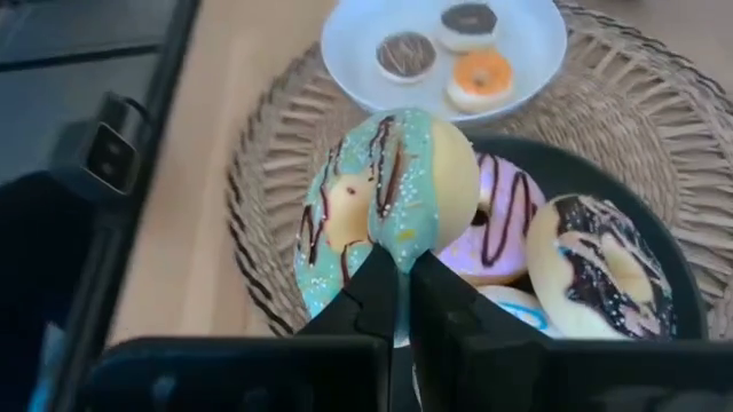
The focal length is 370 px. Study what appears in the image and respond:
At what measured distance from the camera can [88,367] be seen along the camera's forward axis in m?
0.232

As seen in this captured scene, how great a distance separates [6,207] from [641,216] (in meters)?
0.451

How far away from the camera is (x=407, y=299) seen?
0.312ft

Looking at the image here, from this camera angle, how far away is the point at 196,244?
26.8 centimetres

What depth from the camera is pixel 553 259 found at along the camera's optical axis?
0.164m

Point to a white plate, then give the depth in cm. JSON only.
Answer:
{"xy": [538, 46], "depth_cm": 29.8}

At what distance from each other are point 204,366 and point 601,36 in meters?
0.389

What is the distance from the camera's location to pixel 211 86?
0.350 metres

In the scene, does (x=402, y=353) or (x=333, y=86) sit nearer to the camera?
(x=402, y=353)

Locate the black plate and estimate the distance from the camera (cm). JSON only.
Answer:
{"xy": [678, 266], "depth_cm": 19.1}

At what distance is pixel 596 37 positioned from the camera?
0.317m

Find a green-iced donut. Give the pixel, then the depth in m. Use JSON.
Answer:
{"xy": [384, 200], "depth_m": 0.108}

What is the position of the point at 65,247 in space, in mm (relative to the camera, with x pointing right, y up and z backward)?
(-222, -32, -271)

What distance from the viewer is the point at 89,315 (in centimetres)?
24.4

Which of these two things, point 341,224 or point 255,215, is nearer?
point 341,224

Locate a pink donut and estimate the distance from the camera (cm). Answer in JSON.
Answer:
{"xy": [503, 223], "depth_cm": 20.7}

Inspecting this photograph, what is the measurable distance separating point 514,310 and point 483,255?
32 mm

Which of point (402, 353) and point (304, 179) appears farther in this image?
point (304, 179)

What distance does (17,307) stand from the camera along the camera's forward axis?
256 millimetres

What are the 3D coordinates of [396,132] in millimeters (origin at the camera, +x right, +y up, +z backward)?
(9, 23, -120)

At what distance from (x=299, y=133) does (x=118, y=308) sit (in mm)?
179
